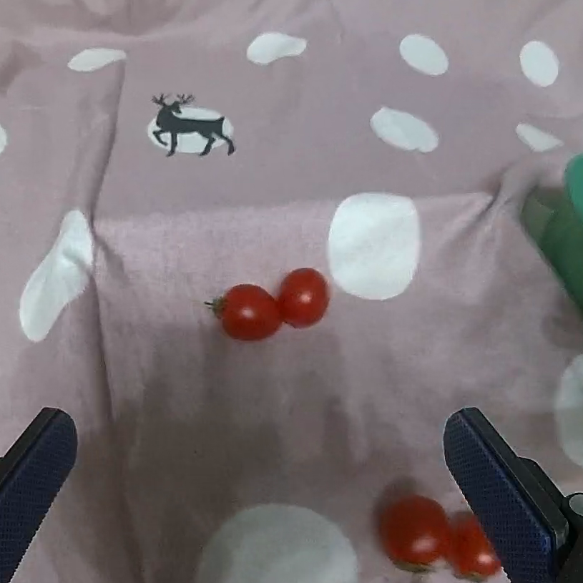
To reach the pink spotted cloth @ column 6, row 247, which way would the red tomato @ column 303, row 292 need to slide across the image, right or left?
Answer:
left
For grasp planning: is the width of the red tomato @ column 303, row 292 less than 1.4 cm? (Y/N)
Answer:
N
